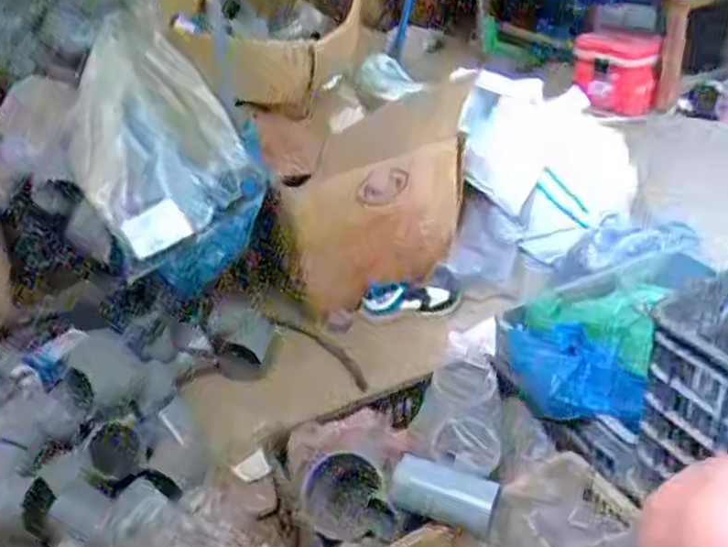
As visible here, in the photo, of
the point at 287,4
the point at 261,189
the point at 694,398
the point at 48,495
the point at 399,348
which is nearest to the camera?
the point at 694,398

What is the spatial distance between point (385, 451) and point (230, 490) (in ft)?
0.869

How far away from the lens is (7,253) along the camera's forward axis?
1.514 m

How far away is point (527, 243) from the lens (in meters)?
1.699

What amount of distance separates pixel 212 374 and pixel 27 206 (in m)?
0.500

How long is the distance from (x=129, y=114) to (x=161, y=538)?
74.4 centimetres

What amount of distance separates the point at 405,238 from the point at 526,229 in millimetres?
292

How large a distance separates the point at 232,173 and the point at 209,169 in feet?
0.148

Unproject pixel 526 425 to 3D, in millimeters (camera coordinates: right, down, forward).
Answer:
(248, 232, 1105)

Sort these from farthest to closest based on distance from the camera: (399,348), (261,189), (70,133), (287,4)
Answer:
(287,4), (399,348), (261,189), (70,133)

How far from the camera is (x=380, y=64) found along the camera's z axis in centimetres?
209.3

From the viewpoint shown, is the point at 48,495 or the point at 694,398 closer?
the point at 694,398

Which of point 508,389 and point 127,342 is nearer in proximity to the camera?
point 508,389

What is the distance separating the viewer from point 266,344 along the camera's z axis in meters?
1.508

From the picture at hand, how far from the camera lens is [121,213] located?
1338mm

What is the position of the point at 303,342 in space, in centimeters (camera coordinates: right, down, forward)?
(-12.5, 14.2, 151.1)

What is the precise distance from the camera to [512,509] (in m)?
0.917

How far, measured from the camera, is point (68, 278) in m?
1.532

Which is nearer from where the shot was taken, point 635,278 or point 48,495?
point 48,495

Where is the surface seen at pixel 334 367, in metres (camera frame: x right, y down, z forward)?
(-0.061, 0.198, 1.530)

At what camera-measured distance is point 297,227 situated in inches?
63.97

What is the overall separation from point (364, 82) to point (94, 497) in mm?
1446

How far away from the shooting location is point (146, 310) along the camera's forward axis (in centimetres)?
152.2
